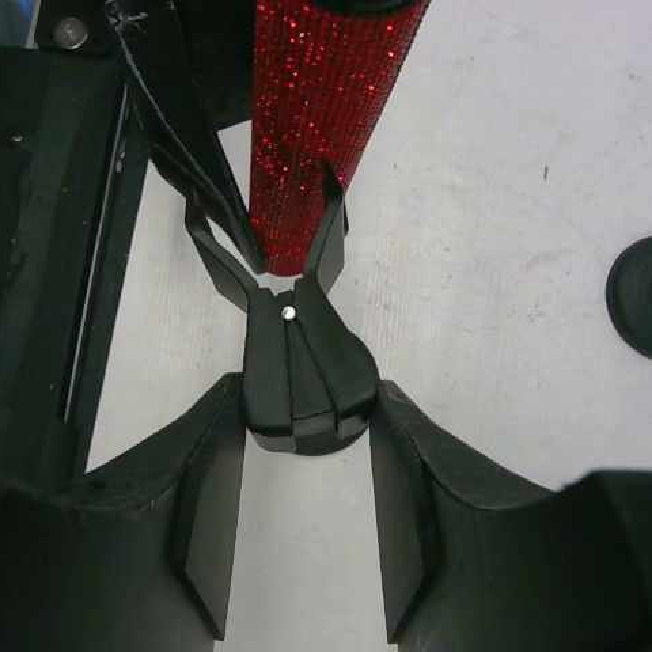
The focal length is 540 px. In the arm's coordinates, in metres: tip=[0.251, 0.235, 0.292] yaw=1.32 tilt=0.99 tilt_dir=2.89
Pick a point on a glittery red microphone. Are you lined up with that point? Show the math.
Glittery red microphone: at (329, 55)
Going straight down, the gripper lands at: (308, 391)
Offset right in the image ~ 0.004 m
Offset up in the image ~ 0.086 m
Image right, in the arm's axes = (cos(yaw), sin(yaw)) = (cos(1.32), sin(1.32)) = (0.248, 0.969)
Image up, in the arm's axes = (-sin(yaw), cos(yaw)) = (-0.969, 0.248)
Move = offset right * image right + offset up * image up = 0.004 * (0.248, 0.969) + 0.086 * (-0.969, 0.248) = (-0.082, 0.025) m
Goal = tip + move = (0.251, 0.235) + (-0.082, 0.025) = (0.169, 0.260) m
Distance to move = sqrt((-0.082)**2 + 0.025**2) = 0.086 m
Lined up (within 0.02 m)? 0.086 >= 0.02, so no
